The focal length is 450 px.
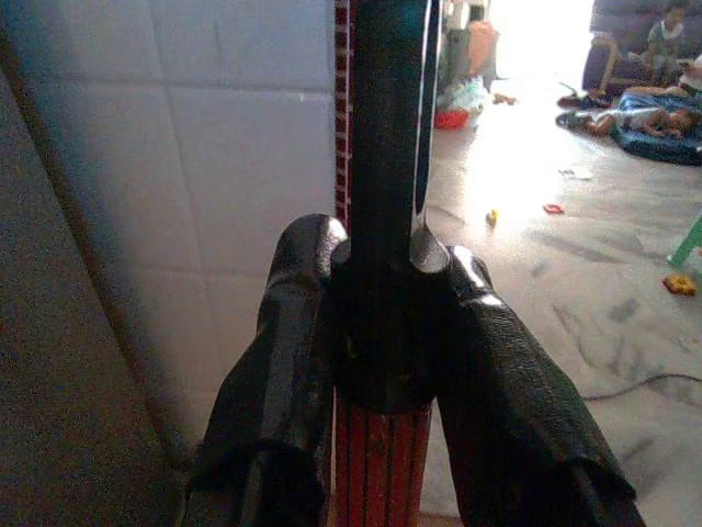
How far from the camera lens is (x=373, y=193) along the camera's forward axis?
70 mm

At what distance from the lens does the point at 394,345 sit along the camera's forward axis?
8.0cm

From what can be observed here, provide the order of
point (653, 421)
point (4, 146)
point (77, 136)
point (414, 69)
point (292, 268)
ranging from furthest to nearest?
point (653, 421), point (77, 136), point (4, 146), point (292, 268), point (414, 69)

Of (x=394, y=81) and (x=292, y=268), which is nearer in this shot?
(x=394, y=81)

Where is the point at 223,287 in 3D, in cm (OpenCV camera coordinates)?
(-18.0, 3.5, 60.6)

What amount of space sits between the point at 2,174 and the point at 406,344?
0.469 metres

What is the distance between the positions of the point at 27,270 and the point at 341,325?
47.2cm

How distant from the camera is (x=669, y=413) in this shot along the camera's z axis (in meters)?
1.022

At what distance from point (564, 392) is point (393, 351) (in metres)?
0.030

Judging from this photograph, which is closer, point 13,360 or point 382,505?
point 382,505

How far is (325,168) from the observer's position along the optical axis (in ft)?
1.606

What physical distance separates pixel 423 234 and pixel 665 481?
110.1cm

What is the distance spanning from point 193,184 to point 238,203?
58mm

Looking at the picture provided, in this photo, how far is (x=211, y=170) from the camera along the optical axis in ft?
1.699

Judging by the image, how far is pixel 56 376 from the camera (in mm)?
471

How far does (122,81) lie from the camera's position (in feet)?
1.578

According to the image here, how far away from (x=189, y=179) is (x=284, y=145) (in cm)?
13.1

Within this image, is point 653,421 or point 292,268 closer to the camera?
point 292,268

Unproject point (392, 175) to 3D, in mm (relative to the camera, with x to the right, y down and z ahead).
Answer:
(5, -13, 69)

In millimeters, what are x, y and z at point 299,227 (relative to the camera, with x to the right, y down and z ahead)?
(-13, -7, 101)

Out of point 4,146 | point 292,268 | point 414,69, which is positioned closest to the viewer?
point 414,69

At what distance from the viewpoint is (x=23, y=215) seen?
16.75 inches

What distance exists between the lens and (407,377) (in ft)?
0.277
